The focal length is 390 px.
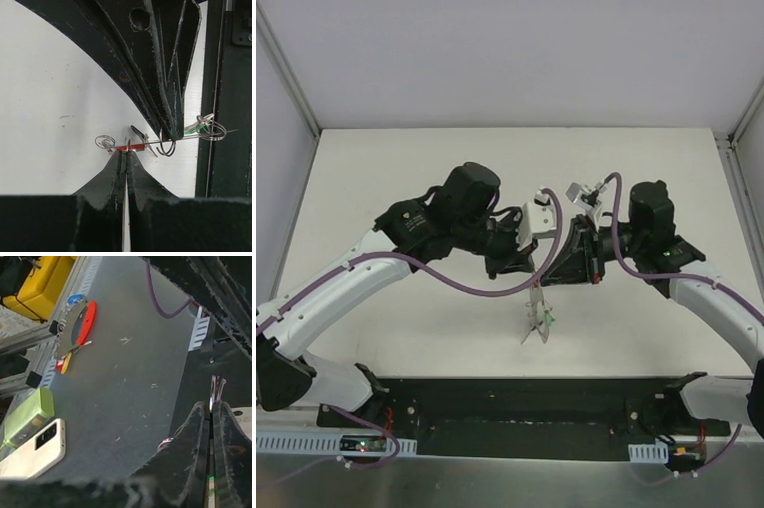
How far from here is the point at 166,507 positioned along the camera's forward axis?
40 millimetres

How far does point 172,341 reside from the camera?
1.959 ft

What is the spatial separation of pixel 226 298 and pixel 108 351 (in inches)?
23.71

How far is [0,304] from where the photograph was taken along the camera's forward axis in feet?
8.78

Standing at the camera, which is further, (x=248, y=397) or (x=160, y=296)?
(x=160, y=296)

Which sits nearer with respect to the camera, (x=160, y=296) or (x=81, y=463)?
(x=81, y=463)

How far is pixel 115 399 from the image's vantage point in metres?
0.63

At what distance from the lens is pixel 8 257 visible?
2701 millimetres

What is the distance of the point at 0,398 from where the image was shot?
936 mm

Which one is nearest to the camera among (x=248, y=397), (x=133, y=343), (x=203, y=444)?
(x=203, y=444)

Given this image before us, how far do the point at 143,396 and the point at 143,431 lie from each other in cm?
5.7

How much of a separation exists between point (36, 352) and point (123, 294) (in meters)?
0.26

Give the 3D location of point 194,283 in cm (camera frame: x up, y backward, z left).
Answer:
(2.9, -11.3, -2.0)

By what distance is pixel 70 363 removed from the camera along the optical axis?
78.6cm

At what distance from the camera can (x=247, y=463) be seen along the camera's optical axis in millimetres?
84

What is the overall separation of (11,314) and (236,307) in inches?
107.75

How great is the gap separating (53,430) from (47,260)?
208.2cm

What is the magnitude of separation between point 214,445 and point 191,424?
0.01 m

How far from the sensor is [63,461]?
647 mm

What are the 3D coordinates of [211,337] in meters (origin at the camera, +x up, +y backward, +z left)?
(0.062, -0.535, -0.119)

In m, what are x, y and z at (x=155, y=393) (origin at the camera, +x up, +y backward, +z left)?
(-0.017, -0.565, -0.044)

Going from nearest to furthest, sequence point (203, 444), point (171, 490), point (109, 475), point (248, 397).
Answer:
point (171, 490)
point (203, 444)
point (248, 397)
point (109, 475)

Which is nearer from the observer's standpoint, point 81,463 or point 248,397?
point 248,397
